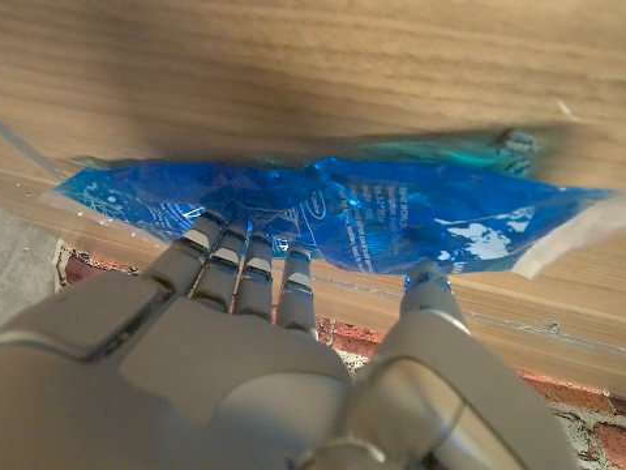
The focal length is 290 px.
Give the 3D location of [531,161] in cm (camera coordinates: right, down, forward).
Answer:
(6.9, -2.1, 10.2)

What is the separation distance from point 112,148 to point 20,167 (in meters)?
0.131

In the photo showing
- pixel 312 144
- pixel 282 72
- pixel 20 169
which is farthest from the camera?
pixel 20 169

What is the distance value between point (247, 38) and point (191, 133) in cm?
5.6

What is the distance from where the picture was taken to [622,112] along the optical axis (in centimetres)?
8.5

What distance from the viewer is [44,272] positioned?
44.3 cm

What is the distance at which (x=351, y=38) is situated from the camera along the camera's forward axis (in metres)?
0.080

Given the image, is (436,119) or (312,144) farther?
(312,144)

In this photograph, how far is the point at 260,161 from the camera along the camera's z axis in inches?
5.11

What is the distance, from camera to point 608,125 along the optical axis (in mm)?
89

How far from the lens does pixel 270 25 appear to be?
3.14 inches

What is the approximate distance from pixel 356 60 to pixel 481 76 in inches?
1.28

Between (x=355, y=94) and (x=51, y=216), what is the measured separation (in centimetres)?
39.6

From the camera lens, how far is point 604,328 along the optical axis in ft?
0.714

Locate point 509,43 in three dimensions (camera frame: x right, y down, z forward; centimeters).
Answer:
(4.5, -4.1, 7.5)

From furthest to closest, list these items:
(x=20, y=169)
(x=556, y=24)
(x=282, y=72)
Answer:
(x=20, y=169), (x=282, y=72), (x=556, y=24)

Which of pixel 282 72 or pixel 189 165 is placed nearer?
pixel 282 72

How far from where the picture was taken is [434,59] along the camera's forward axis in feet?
0.265

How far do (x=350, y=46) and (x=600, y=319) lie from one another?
23.2 cm

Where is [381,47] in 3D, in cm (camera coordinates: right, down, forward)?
(1.7, -4.5, 8.0)

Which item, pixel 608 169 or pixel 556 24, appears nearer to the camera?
pixel 556 24

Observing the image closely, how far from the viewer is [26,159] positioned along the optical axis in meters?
0.189

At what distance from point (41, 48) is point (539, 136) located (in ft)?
0.570
